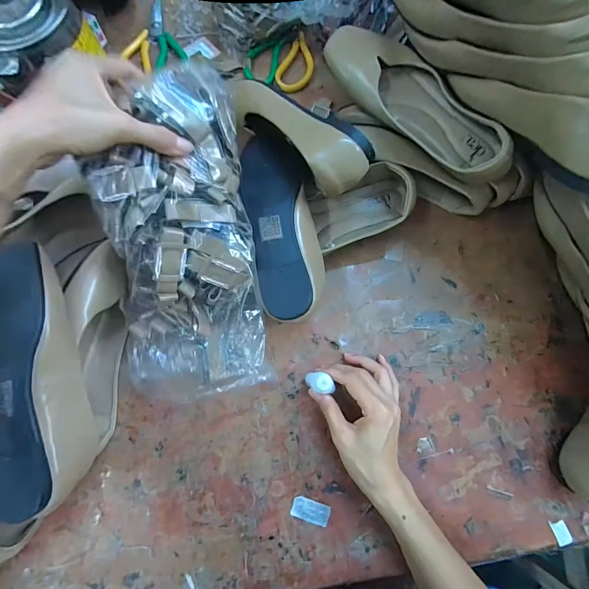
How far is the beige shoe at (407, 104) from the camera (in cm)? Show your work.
Edges: (330, 37), (510, 169)
True span parallel to the image plane: about 24.8 cm
Span in the image = sqrt((510 - 330)^2 + (169 - 37)^2) = 223 px
Focal length: about 340 px
Distance = focal length * true span / span in the image = 340 * 24.8 / 223 = 37.8 cm
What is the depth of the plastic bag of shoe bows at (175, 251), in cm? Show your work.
Edges: (143, 81), (216, 393)
True span parallel to the image plane: about 32.5 cm
Span in the image = sqrt((216 - 143)^2 + (393 - 81)^2) = 320 px
Distance = focal length * true span / span in the image = 340 * 32.5 / 320 = 34.5 cm
